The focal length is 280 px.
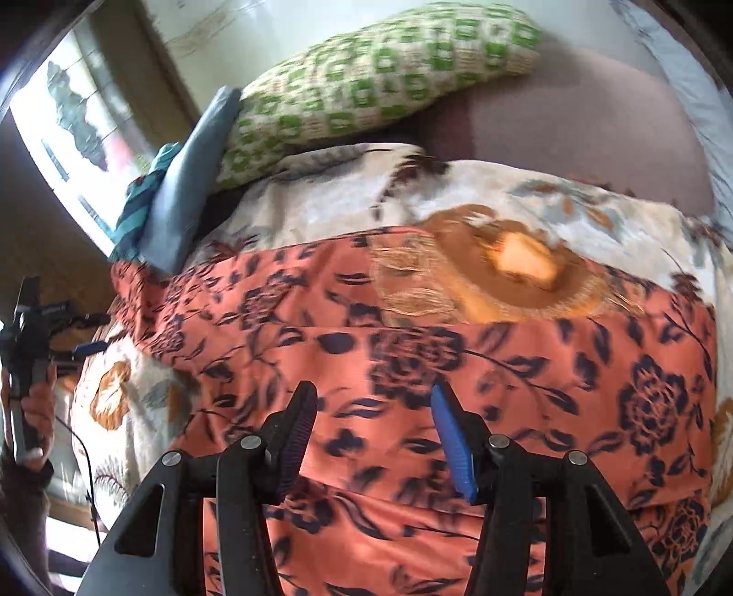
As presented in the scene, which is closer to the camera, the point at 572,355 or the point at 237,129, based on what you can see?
the point at 572,355

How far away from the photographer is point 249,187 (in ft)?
1.370

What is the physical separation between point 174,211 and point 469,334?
0.445 metres

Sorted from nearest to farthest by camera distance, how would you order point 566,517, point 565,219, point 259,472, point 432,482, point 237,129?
point 566,517
point 259,472
point 432,482
point 565,219
point 237,129

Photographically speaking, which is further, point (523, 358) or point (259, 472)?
point (523, 358)

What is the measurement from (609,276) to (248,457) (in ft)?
0.934

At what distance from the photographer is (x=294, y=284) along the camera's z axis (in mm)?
255

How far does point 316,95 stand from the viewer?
295mm

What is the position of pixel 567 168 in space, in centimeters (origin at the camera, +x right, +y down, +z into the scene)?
(27.9, -20.7, 29.1)

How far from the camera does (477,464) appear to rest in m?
0.068

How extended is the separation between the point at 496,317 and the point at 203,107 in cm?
114.6

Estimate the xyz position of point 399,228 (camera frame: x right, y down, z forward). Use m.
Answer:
(0.028, -0.085, 0.272)

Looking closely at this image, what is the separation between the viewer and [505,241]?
0.222 metres

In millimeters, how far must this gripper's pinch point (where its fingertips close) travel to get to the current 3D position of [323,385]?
74

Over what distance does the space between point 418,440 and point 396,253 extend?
163 mm

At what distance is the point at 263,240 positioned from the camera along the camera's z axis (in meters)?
0.335

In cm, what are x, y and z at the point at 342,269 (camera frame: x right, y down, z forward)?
(-2.7, -4.0, 25.5)

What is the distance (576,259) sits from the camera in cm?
19.8

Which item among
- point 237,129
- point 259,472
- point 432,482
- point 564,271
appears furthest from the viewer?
point 237,129

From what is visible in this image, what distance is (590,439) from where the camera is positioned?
0.401 ft

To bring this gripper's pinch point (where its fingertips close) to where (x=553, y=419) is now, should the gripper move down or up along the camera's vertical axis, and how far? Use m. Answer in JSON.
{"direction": "down", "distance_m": 0.029}

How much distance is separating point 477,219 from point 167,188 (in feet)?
1.510

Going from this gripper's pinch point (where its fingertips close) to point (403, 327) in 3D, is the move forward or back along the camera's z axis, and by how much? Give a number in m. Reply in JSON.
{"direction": "forward", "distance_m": 0.088}

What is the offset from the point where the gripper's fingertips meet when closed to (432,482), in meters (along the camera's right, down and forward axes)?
(0.034, 0.061, 0.010)

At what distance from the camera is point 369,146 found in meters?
0.332

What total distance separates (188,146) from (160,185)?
0.111 meters

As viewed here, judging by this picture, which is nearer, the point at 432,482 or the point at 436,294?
the point at 432,482
